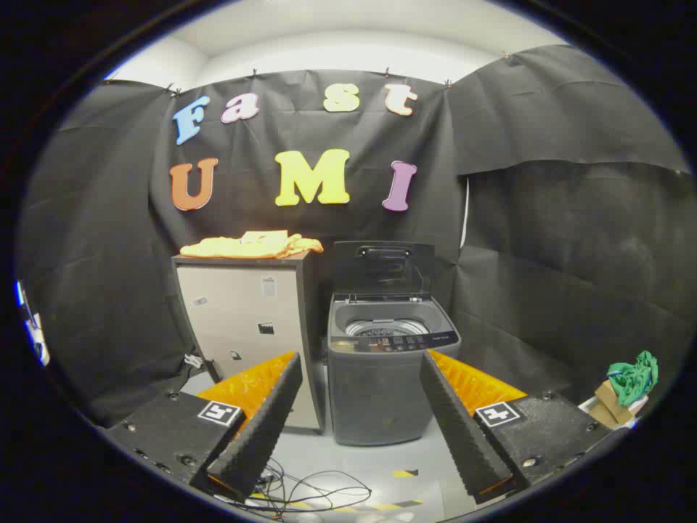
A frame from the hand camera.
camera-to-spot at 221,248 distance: 0.57 meters.
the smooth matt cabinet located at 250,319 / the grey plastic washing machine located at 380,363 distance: 0.39 meters.
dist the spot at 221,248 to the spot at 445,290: 1.07 meters.
